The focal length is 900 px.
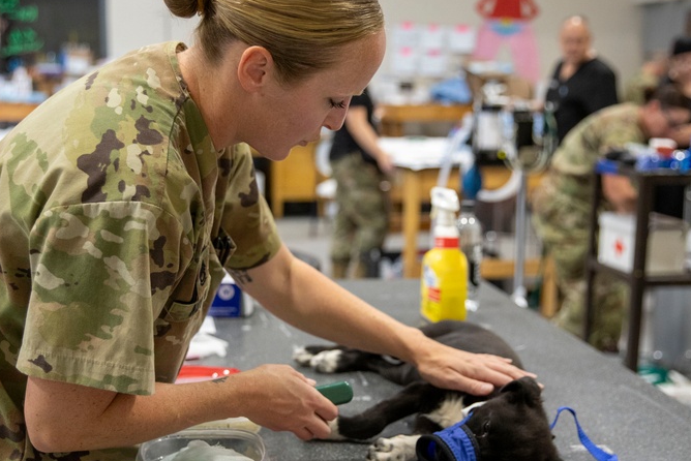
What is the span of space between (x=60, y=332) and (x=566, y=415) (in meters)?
0.85

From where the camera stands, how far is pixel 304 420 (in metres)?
1.07

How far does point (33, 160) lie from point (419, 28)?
7.08m

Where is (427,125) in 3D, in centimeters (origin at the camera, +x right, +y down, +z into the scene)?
(70, -90, 777)

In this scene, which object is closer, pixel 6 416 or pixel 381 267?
pixel 6 416

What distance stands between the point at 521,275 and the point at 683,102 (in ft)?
3.24

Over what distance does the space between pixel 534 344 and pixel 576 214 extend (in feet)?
6.89

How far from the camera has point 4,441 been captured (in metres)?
0.98

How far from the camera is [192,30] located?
1.04 meters

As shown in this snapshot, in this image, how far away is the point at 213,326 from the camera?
1813mm

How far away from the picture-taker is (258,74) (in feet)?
3.18

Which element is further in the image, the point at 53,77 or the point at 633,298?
the point at 53,77

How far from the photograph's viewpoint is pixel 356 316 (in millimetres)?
1411

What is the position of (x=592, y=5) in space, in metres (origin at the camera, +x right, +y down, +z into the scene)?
(2.17, -1.98, 8.09)

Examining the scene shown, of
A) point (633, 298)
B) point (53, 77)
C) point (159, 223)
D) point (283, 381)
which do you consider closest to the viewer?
point (159, 223)

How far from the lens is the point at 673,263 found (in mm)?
3008

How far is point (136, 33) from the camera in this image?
735 cm

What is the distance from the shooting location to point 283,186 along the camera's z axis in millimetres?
7094

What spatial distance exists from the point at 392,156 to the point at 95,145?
363 cm

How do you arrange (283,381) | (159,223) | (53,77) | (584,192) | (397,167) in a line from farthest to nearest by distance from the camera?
(53,77), (397,167), (584,192), (283,381), (159,223)

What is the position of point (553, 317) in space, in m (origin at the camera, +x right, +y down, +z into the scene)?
(0.93, 0.39, 4.03)

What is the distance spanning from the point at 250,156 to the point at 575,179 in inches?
106

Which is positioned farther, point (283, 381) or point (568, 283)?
point (568, 283)
